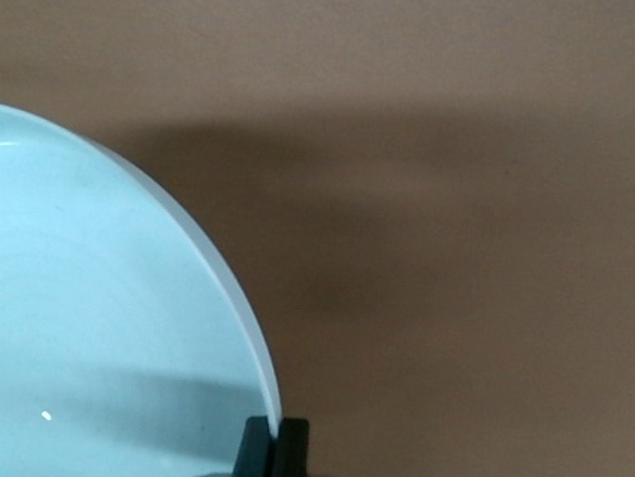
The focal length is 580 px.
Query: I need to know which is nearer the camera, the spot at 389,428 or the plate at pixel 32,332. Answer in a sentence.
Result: The plate at pixel 32,332 is closer.
